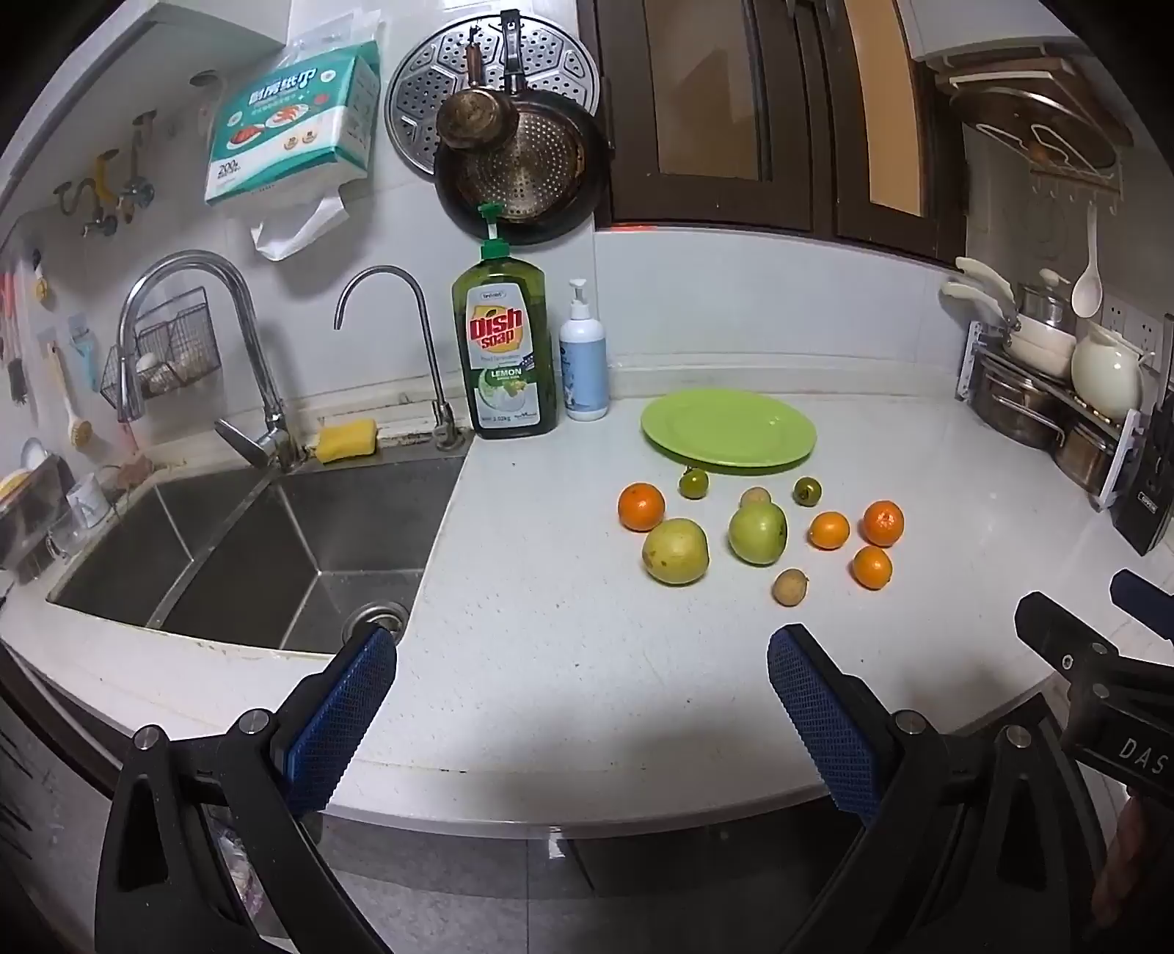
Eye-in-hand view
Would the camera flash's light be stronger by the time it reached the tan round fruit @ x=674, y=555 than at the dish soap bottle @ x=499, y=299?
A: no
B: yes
B
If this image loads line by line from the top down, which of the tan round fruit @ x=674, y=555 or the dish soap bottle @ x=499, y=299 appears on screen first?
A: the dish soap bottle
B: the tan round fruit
A
